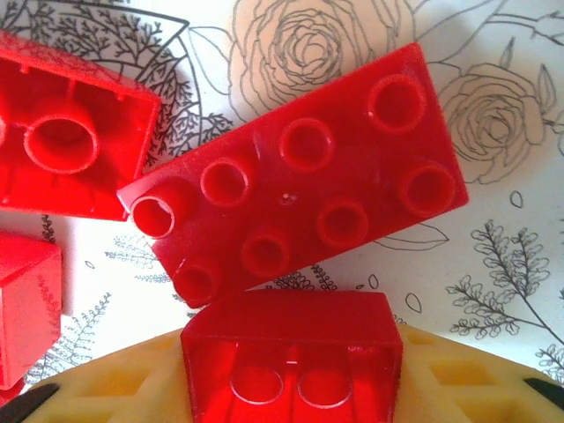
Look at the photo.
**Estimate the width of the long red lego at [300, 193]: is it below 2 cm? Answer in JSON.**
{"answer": false}

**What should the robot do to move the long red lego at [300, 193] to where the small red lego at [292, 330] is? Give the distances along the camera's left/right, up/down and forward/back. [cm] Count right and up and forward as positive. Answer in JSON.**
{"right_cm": -0.1, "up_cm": -3.0, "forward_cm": 1.0}

